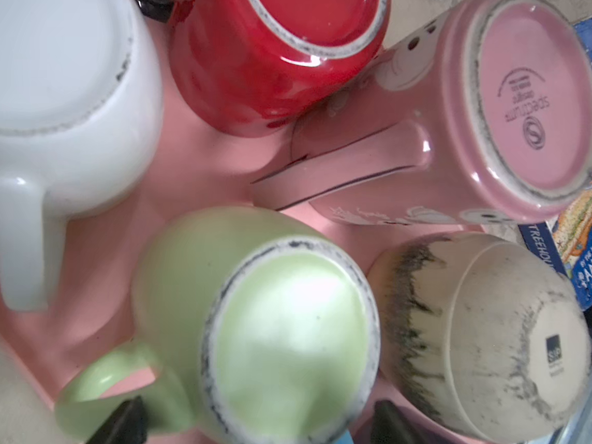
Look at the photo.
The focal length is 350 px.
To find the green mug at (256, 341) in the image after spotting the white mug at (11, 44), should I look left or right?

right

If the green mug at (256, 341) should be pushed toward the white mug at (11, 44), do the fingers go on its right or left side in the camera image?

right

Which is safer from a crop that removes the bottom part of the photo, the green mug at (256, 341) or the white mug at (11, 44)?

the white mug

